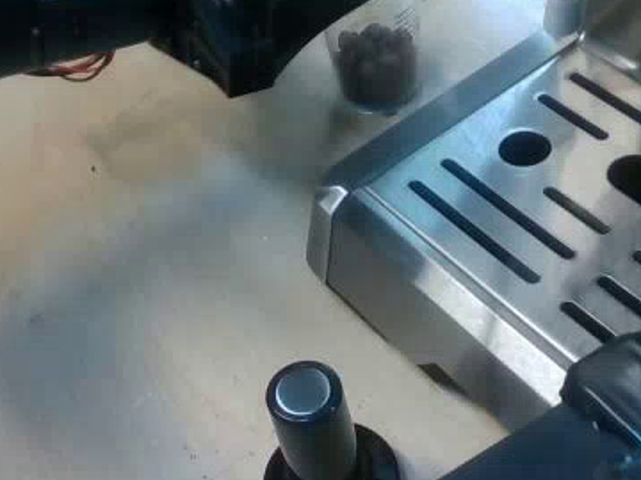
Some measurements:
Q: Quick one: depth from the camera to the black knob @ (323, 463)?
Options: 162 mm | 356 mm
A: 356 mm
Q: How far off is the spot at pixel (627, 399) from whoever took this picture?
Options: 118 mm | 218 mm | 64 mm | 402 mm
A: 218 mm
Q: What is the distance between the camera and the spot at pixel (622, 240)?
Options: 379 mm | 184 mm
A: 379 mm
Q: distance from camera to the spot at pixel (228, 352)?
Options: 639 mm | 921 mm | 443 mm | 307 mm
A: 443 mm
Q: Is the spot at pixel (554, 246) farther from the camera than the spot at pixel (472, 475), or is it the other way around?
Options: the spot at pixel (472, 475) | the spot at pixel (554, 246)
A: the spot at pixel (554, 246)
